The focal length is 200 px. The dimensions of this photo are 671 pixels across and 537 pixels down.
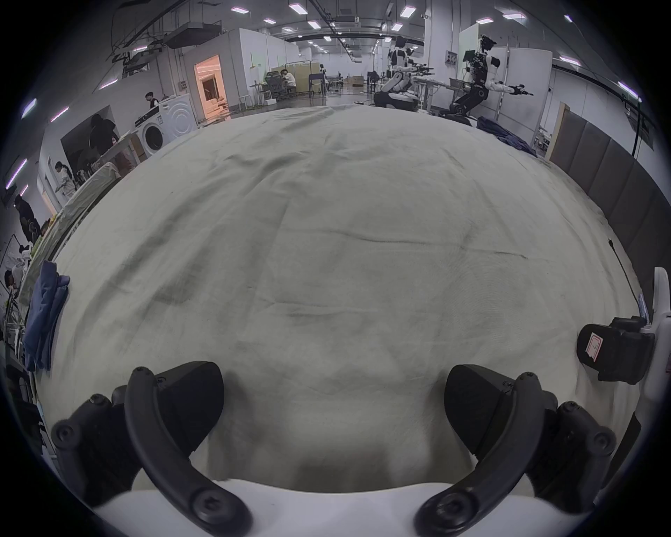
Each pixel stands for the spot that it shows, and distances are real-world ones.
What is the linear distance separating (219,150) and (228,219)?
26.4 cm

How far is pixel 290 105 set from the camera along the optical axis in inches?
149.62

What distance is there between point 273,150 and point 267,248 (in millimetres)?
207

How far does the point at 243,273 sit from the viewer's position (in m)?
0.116

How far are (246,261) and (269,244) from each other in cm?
1.9

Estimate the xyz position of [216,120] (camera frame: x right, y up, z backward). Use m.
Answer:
(-3.464, 4.340, -3.984)

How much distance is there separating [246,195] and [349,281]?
13.5 centimetres

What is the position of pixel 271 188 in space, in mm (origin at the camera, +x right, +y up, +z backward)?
(-62, 78, -175)

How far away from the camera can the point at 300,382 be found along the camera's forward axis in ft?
0.260

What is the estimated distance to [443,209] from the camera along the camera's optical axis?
156mm

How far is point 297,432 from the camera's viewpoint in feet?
0.214

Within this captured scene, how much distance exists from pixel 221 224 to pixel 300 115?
0.515 m

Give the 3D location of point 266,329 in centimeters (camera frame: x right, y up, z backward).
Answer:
(-3.5, -3.1, -9.5)

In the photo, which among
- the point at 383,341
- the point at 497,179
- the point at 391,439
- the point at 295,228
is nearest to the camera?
the point at 391,439

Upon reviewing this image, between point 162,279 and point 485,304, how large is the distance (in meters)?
0.224

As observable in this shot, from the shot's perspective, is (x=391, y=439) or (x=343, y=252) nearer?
(x=391, y=439)

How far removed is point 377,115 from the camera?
17.50 inches

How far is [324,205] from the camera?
157 mm

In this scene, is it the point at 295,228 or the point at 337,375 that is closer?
the point at 337,375

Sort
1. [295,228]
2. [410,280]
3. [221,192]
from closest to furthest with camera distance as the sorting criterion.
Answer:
[410,280] → [295,228] → [221,192]

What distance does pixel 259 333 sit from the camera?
93 millimetres

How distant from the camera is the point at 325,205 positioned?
15.6 cm

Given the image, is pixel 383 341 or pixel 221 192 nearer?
pixel 383 341
